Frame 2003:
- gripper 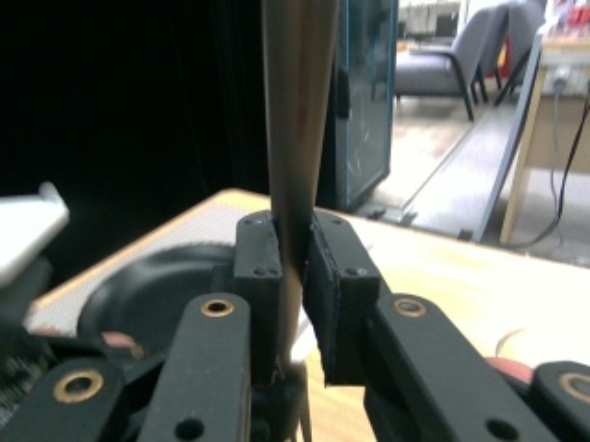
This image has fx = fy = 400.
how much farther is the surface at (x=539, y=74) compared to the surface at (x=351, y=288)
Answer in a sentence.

Measured from the camera, the surface at (x=539, y=74) sits behind the surface at (x=351, y=288) by 1275 millimeters.

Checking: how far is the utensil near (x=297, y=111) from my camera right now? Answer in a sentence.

The utensil near (x=297, y=111) is at a depth of 71 millimeters.

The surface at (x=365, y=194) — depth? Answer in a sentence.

The distance between the lens and the surface at (x=365, y=194) is 2028 millimeters.

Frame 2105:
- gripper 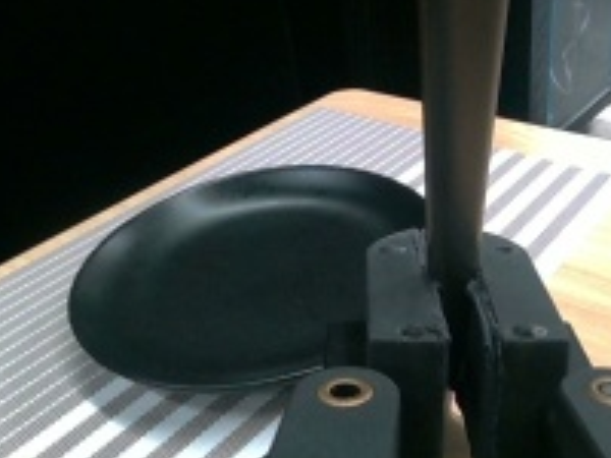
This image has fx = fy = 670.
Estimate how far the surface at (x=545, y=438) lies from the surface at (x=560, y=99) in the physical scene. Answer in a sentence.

The Euclidean distance from the surface at (x=560, y=99) to the surface at (x=545, y=438) measures 1770 millimeters.

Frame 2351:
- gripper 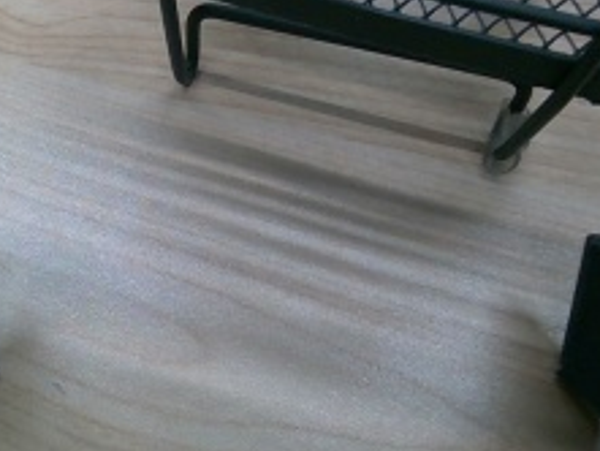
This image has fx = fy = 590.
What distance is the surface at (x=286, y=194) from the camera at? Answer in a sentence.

The range from the camera to the surface at (x=286, y=194) is 111 millimeters.

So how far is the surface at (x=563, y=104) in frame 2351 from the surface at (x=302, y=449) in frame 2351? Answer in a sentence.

The segment joining the surface at (x=563, y=104) in frame 2351 and the surface at (x=302, y=449) in frame 2351 has a length of 65 millimeters.

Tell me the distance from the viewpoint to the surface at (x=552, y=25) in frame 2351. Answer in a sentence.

The distance between the lens and the surface at (x=552, y=25) in frame 2351 is 82 millimeters.

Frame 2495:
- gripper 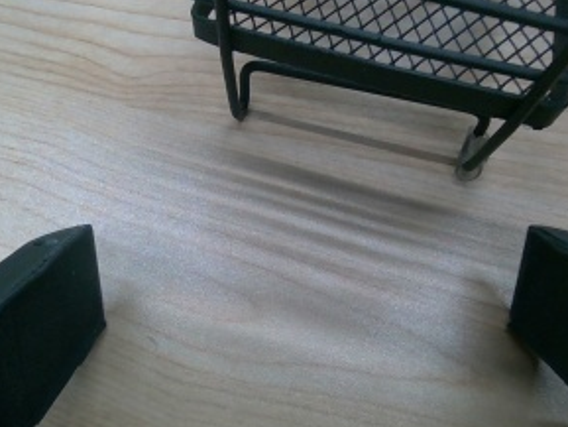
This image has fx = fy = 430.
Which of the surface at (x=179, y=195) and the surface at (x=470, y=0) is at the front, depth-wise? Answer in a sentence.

Weighing the surface at (x=179, y=195) against the surface at (x=470, y=0) for camera distance, the nearer is the surface at (x=470, y=0).

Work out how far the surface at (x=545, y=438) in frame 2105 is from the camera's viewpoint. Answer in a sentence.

Seen from the camera, the surface at (x=545, y=438) in frame 2105 lies at a depth of 76 millimeters.

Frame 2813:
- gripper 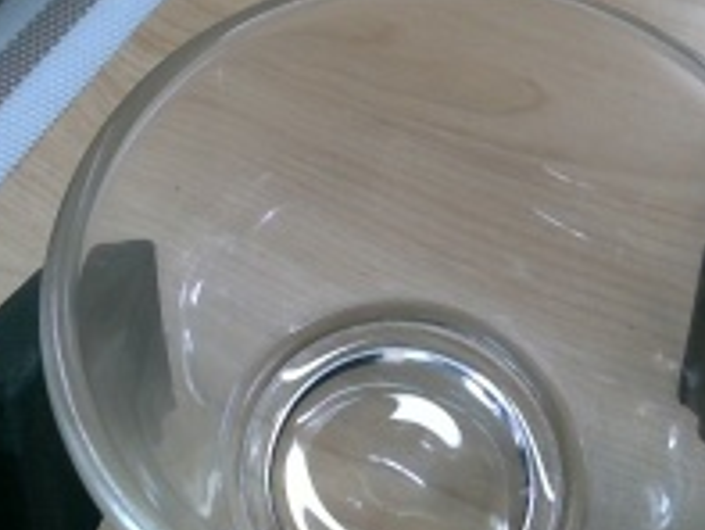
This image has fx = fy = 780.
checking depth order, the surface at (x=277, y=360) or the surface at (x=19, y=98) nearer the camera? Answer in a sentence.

Looking at the surface at (x=277, y=360) and the surface at (x=19, y=98), the camera sits closer to the surface at (x=277, y=360).

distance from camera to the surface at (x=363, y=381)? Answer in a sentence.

In this image, the depth of the surface at (x=363, y=381) is roughly 135 millimeters.

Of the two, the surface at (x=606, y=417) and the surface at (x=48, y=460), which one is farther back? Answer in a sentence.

Comparing the surface at (x=606, y=417) with the surface at (x=48, y=460), the object at greater depth is the surface at (x=606, y=417).

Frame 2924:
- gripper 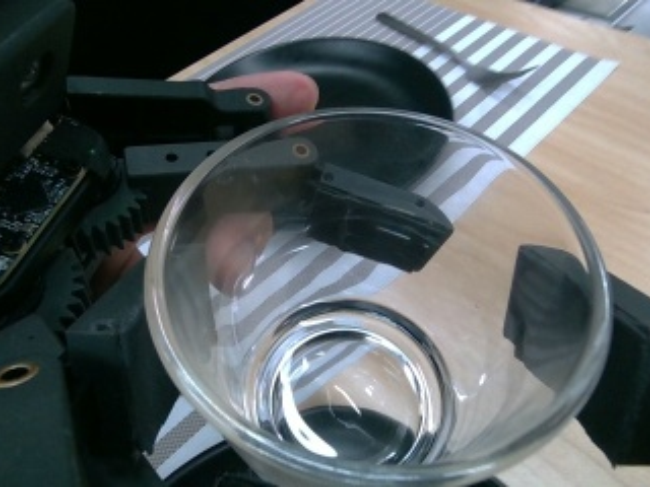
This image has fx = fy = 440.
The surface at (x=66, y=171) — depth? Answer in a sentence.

From the viewpoint of this photo, the surface at (x=66, y=171) is 95 millimeters away.

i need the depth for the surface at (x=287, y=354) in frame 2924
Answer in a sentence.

Seen from the camera, the surface at (x=287, y=354) in frame 2924 lies at a depth of 124 millimeters.

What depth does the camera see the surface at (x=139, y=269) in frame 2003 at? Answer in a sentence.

The image puts the surface at (x=139, y=269) in frame 2003 at a depth of 465 millimeters.

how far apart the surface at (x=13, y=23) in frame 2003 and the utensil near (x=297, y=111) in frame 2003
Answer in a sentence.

From the surface at (x=13, y=23) in frame 2003 to the utensil near (x=297, y=111) in frame 2003 it is 1146 millimeters.

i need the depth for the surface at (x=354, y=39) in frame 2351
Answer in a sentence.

The camera sees the surface at (x=354, y=39) in frame 2351 at a depth of 97 millimeters.

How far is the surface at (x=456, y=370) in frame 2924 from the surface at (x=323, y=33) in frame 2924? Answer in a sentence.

In the real scene, the surface at (x=456, y=370) in frame 2924 and the surface at (x=323, y=33) in frame 2924 are separated by 417 millimeters, point to point.

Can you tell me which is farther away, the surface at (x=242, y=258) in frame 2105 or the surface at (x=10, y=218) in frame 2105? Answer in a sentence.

Between the surface at (x=10, y=218) in frame 2105 and the surface at (x=242, y=258) in frame 2105, the one that lies farther from the camera is the surface at (x=10, y=218) in frame 2105.

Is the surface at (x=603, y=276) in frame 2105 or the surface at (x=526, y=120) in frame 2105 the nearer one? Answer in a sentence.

Comparing the surface at (x=603, y=276) in frame 2105 with the surface at (x=526, y=120) in frame 2105, the nearer to the camera is the surface at (x=603, y=276) in frame 2105.

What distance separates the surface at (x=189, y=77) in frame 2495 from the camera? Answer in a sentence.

The camera is separated from the surface at (x=189, y=77) in frame 2495 by 129 millimeters.

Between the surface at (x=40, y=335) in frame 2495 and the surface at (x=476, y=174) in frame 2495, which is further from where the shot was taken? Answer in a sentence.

Between the surface at (x=40, y=335) in frame 2495 and the surface at (x=476, y=174) in frame 2495, the one that lies farther from the camera is the surface at (x=476, y=174) in frame 2495.

